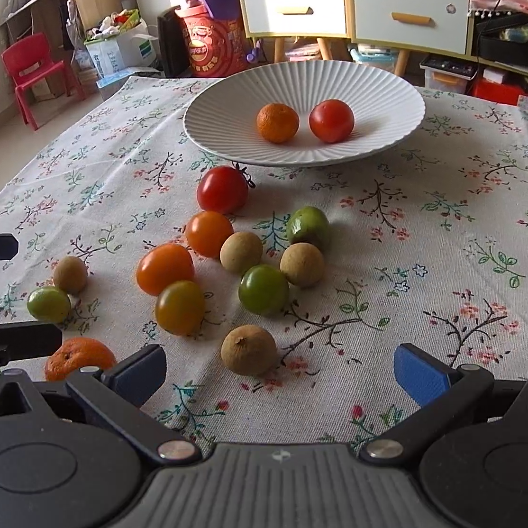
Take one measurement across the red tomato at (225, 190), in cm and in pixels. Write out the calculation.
Physical span: about 3.6 cm
Edges: (198, 184), (248, 195)
Span in pixels = sqrt((248 - 198)^2 + (195 - 184)^2) = 51 px
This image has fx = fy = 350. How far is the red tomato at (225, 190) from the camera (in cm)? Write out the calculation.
Distance from the camera = focal length * physical span / span in pixels = 350 * 3.6 / 51 = 24.7 cm
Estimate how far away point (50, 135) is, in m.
1.282
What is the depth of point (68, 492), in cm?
3.6
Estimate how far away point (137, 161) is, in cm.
31.7
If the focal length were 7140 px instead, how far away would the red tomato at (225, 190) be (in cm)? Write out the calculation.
Distance from the camera = focal length * physical span / span in pixels = 7140 * 3.6 / 51 = 504.0 cm
